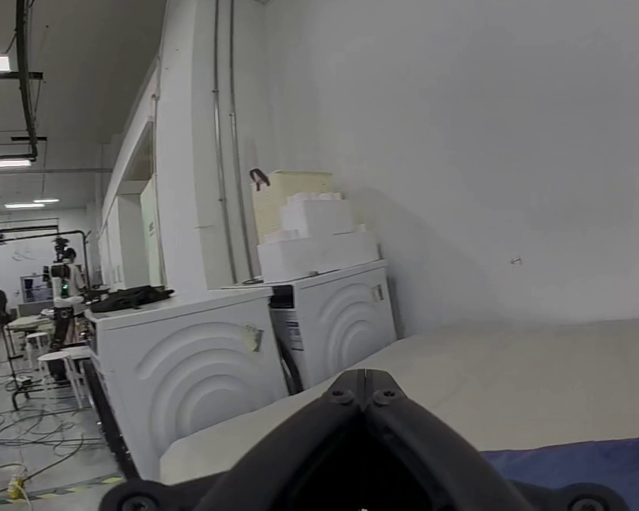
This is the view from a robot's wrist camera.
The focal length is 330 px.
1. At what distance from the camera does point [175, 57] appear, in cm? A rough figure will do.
215 centimetres
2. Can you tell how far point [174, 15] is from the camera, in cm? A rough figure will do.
228 centimetres
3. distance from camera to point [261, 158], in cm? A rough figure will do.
218 centimetres
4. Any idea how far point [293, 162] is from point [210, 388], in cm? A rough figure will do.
162 centimetres
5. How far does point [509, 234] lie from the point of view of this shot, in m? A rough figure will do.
1.18 metres
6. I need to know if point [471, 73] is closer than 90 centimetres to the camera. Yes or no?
no
